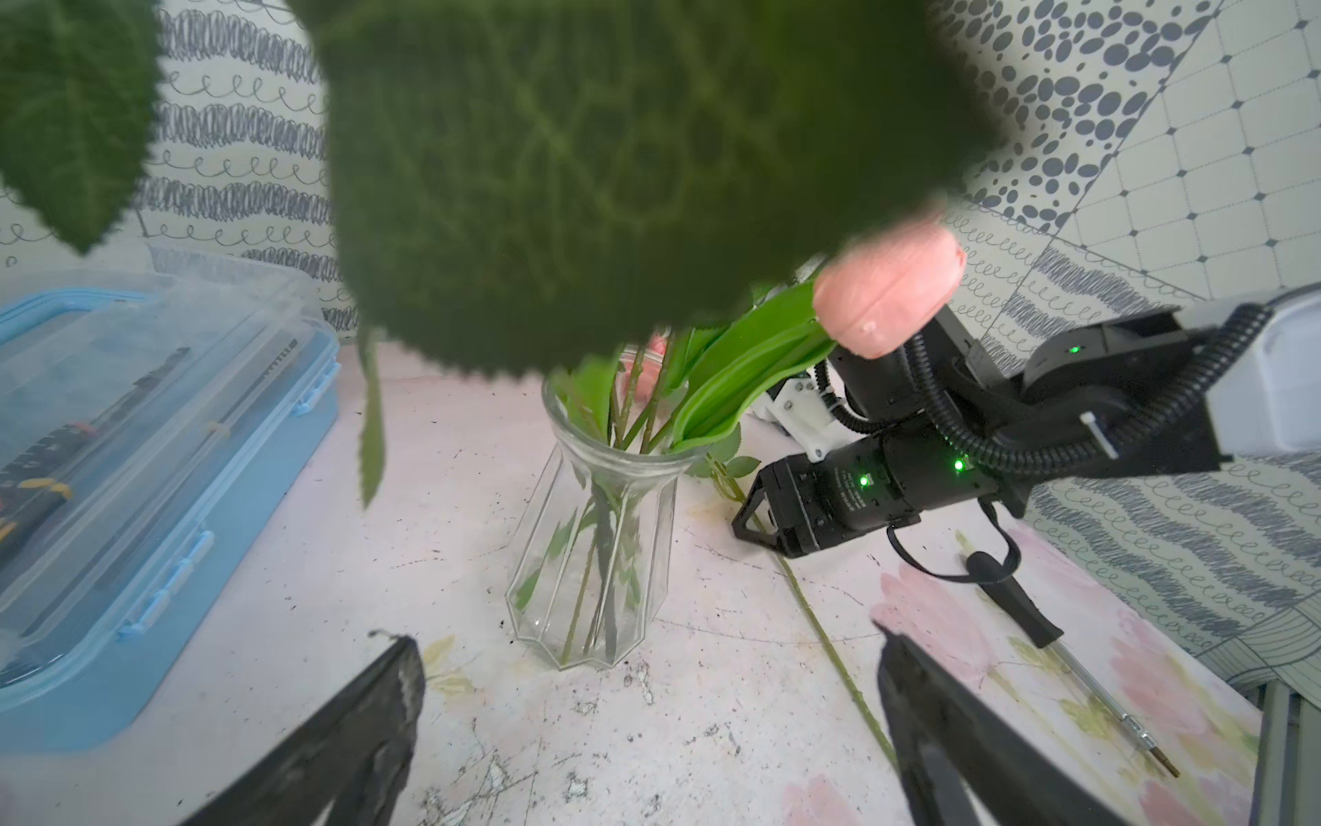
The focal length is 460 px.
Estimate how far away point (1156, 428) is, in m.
0.201
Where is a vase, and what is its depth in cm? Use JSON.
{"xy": [589, 583], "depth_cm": 26.9}
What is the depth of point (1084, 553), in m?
0.570
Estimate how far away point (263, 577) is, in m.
0.299
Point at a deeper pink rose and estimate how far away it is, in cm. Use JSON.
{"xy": [883, 288], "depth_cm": 12.5}
